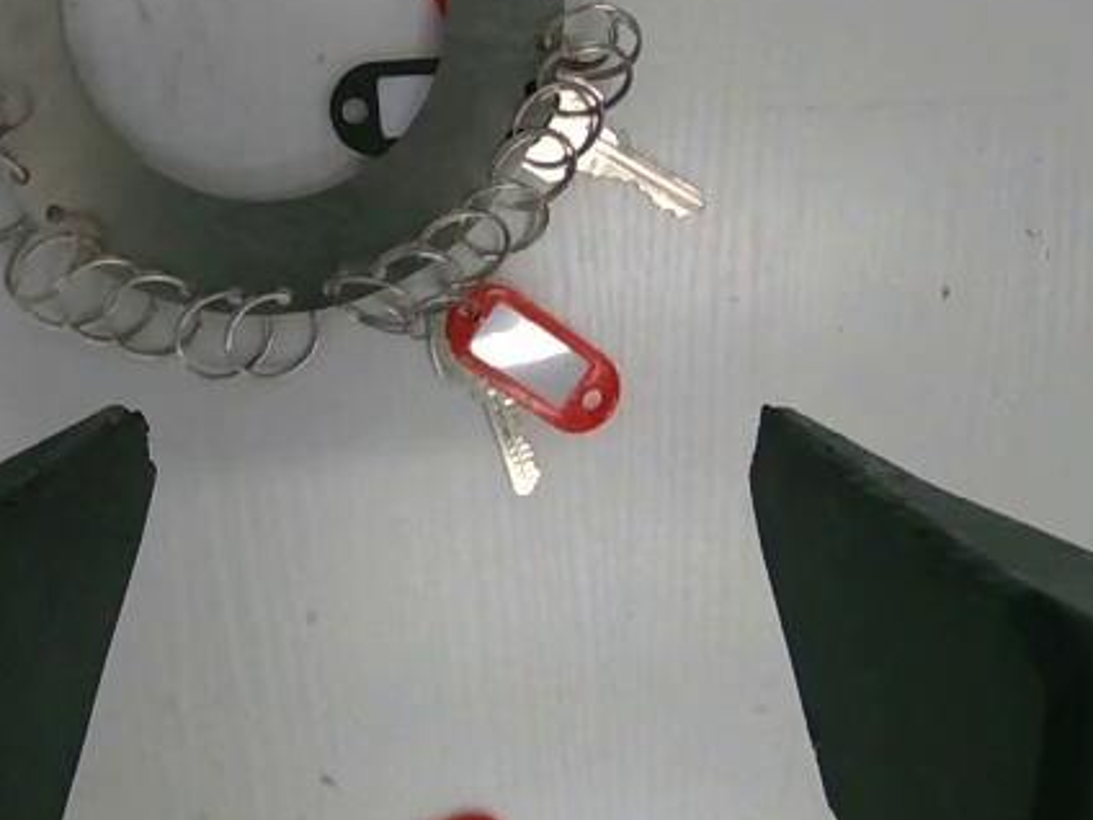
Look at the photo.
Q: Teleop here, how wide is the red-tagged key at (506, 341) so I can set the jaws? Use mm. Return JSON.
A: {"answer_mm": 22}
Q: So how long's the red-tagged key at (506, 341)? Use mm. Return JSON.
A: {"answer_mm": 49}
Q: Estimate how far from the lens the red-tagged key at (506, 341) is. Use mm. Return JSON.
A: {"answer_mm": 250}
